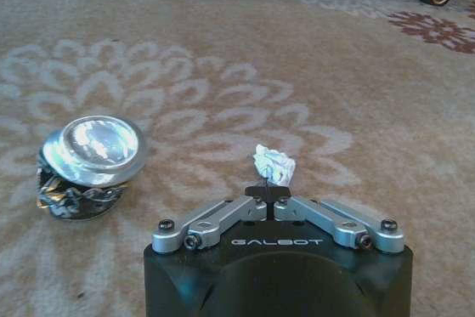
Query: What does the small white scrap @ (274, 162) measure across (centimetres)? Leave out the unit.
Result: 3.5
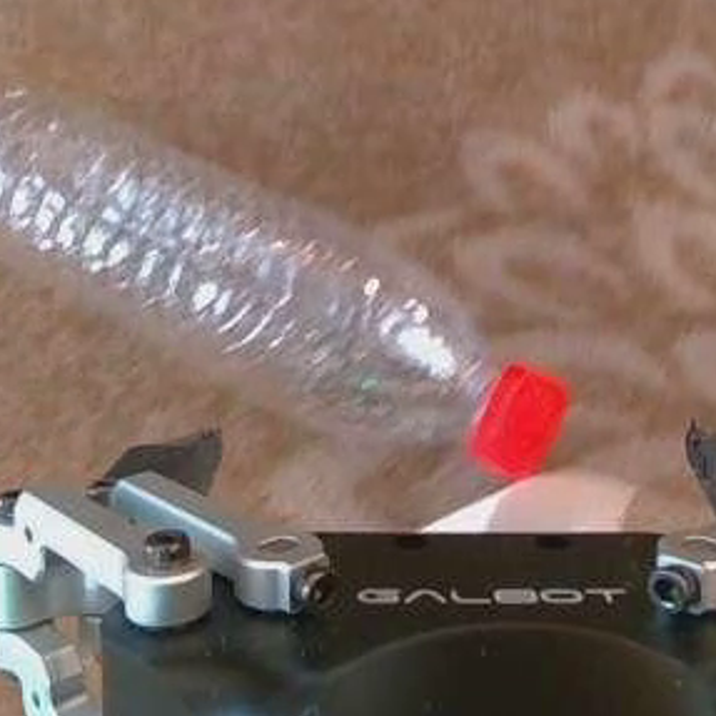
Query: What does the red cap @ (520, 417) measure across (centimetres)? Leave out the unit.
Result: 2.5
